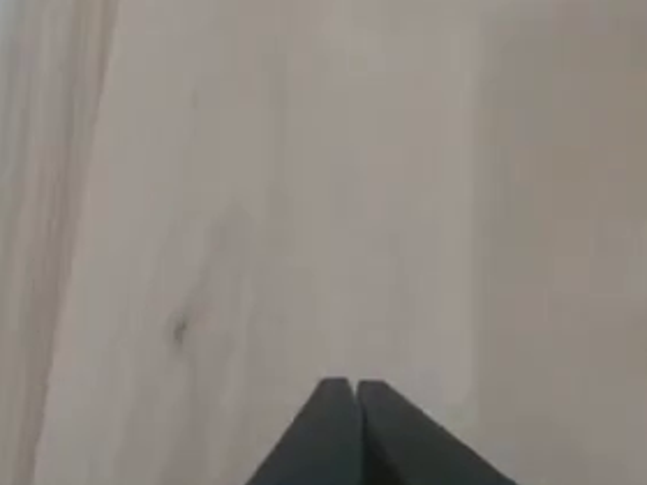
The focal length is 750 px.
Question: Say the depth of point (49, 483).
[A] 29.3 centimeters
[B] 8.4 centimeters
[C] 15.7 centimeters
Answer: C

Question: How far back from the lens is point (35, 38)?
[A] 32.5 centimeters
[B] 20.4 centimeters
Answer: B

Question: Range to point (65, 239)?
[A] 33.7 centimeters
[B] 9.5 centimeters
[C] 17.9 centimeters
[D] 5.0 centimeters
Answer: C

Question: How far does point (299, 132) sit from point (269, 100)?
Answer: 1.2 centimeters

Question: Say the depth of point (82, 398).
[A] 16.3 centimeters
[B] 27.4 centimeters
Answer: A

Question: What's the camera's distance to point (15, 403)?
[A] 10.7 centimeters
[B] 16.5 centimeters
Answer: B

Question: What's the distance from my viewpoint to point (269, 100)?
[A] 28.4 centimeters
[B] 66.2 centimeters
[C] 43.4 centimeters
[D] 18.6 centimeters
Answer: D

